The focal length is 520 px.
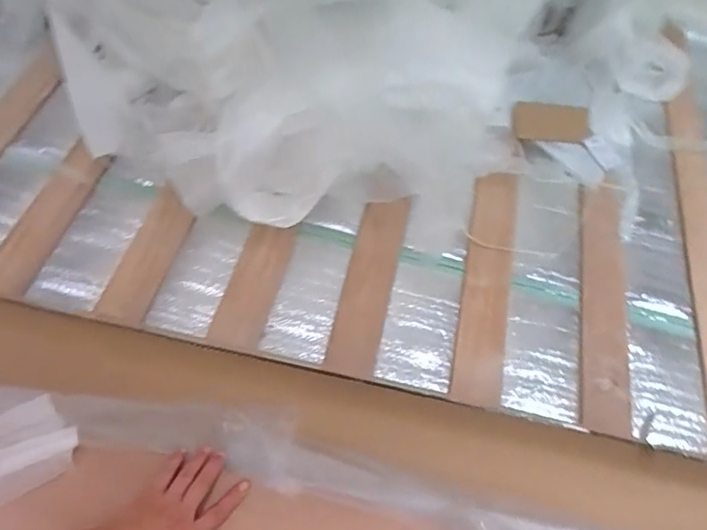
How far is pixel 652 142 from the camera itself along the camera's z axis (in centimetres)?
104.6

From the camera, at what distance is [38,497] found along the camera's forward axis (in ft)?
1.98

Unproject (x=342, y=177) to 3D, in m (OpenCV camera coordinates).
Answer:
(-0.018, -0.147, 0.870)

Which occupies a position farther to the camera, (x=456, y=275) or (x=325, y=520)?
(x=456, y=275)

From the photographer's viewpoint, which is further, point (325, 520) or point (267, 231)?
point (267, 231)

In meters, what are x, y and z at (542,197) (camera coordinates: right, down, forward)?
(0.362, -0.128, 0.988)

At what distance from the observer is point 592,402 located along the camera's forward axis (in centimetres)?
80.5

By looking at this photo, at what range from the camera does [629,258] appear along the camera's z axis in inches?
37.86

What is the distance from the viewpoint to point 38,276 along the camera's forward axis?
2.791ft

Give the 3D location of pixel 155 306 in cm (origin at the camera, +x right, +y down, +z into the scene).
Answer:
(-32.2, 6.7, 83.9)

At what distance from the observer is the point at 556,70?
1.07 m

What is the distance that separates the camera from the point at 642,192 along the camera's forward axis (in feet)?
3.33

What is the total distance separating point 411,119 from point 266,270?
34.9 cm

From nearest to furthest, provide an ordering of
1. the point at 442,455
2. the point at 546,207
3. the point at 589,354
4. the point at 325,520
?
1. the point at 325,520
2. the point at 442,455
3. the point at 589,354
4. the point at 546,207

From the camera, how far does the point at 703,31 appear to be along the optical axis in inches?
46.58

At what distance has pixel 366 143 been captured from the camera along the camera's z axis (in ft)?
2.78

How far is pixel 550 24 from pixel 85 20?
2.803ft

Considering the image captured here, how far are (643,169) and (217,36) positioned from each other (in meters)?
0.84

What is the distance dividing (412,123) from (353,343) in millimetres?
374

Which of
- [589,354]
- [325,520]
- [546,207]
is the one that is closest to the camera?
[325,520]

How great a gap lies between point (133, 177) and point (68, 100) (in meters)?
0.21

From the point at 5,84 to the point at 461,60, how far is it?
0.89 meters
